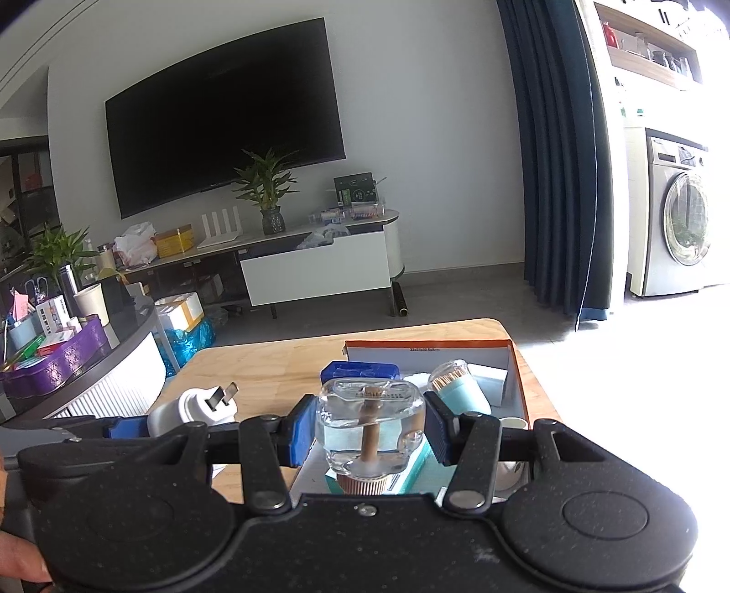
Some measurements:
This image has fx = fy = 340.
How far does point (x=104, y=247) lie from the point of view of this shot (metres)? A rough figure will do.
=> 1.4 m.
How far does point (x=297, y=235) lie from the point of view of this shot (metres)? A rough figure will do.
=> 1.4 m.
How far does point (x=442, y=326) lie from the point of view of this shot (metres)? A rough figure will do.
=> 0.6 m.
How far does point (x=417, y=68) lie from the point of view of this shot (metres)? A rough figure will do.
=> 1.3 m.
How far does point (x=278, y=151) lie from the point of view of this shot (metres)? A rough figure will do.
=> 1.5 m.
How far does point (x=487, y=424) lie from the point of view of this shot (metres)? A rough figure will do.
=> 0.1 m.
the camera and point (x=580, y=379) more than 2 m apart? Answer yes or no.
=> No.
